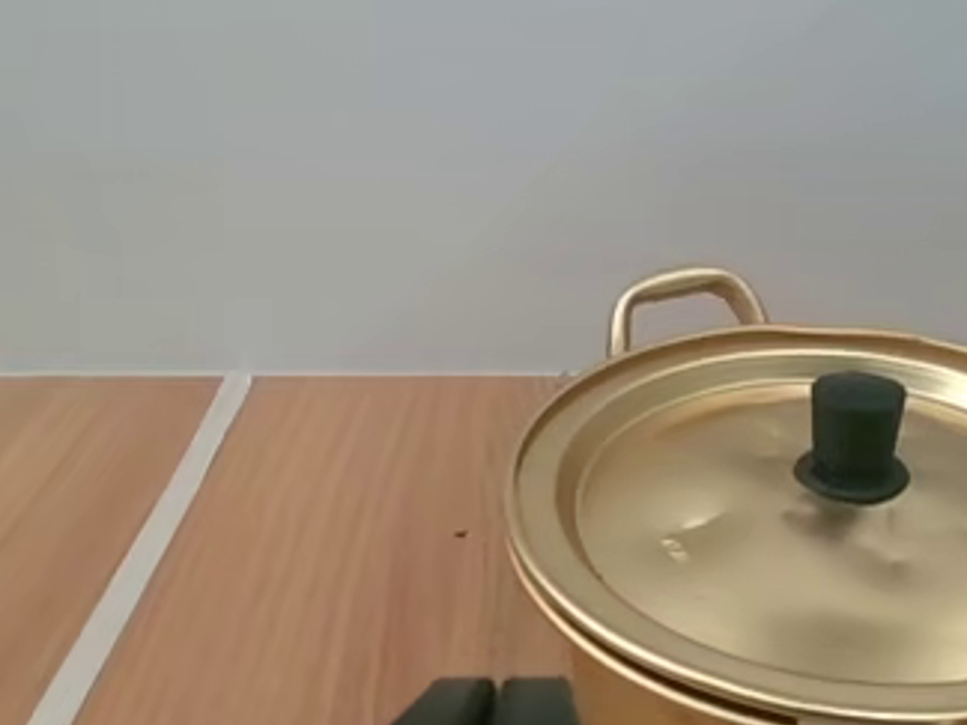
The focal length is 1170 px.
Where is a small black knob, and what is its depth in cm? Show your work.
Pixel: (855, 469)
Opposite edges: (846, 502), (872, 374)
Size in the image = sqrt((872 - 846)**2 + (502 - 374)**2) = 131 px
Actual size ~ 3.2 cm
Depth = focal length * actual size / size in the image = 1170 * 3.2 / 131 = 28.6 cm
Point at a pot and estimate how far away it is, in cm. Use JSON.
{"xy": [861, 577], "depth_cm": 25.8}
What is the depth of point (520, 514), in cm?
28.0
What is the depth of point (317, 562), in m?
0.385
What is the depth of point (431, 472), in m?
0.435
